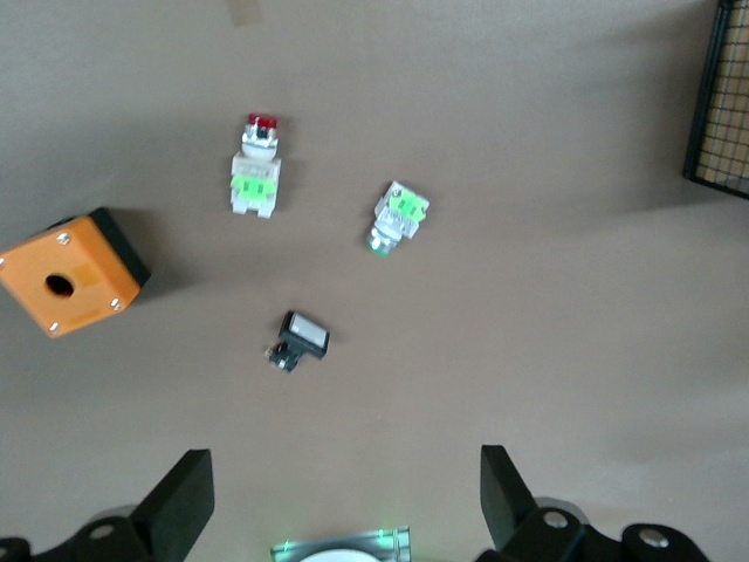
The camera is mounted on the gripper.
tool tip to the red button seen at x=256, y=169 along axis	22.1 cm
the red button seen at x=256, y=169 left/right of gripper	left
